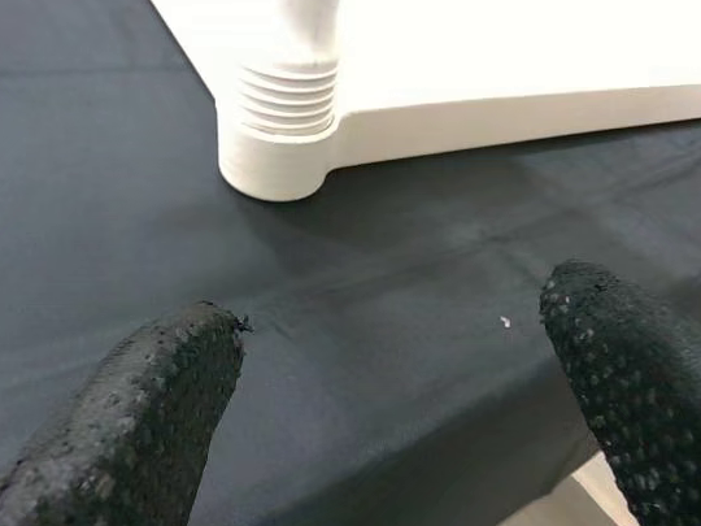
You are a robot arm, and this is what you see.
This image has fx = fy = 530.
- what is distance of the point at column 388, row 322 to the camera
- 21.2 cm
- Say whether the point at column 313, row 94 is located less than 40 cm from the camera that shot this. Yes or no?
- yes
- Please tell me the depth of the point at column 11, row 157 as seen from the camera.
- 23.0 cm
- What distance is the point at column 208, row 285 from the camera at?
- 20.5 cm
